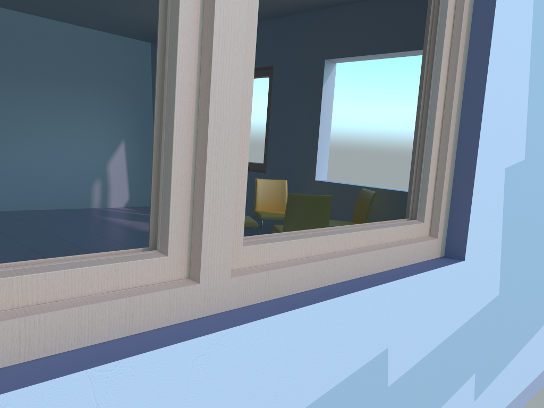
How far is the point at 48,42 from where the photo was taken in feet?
20.3

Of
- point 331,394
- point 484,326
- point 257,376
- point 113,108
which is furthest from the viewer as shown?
point 113,108

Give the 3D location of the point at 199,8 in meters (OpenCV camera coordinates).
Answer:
(-0.12, -0.32, 0.77)

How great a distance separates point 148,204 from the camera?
7.25m

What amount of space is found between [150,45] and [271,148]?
313cm

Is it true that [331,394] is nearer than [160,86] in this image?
No

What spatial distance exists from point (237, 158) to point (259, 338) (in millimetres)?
324

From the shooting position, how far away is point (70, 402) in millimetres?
605

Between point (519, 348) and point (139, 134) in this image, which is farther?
point (139, 134)

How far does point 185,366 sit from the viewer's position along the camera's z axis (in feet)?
2.40

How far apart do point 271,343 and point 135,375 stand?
0.28 m

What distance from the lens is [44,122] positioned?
6158 mm

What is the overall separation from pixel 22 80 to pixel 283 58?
132 inches

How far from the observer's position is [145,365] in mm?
679

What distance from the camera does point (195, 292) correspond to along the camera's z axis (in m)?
0.81

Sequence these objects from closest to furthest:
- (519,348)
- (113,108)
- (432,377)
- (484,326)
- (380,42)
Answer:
(432,377), (484,326), (519,348), (380,42), (113,108)

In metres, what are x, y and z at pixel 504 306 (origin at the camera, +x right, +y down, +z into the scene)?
(0.89, 0.39, 1.81)

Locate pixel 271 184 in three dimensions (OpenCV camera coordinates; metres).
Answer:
(-0.01, -0.20, 4.92)

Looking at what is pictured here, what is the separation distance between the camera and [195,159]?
2.64 ft

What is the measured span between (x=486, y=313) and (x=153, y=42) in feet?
22.1

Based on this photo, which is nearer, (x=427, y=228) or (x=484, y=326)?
(x=427, y=228)

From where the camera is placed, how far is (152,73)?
7.28m

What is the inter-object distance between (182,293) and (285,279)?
254 millimetres
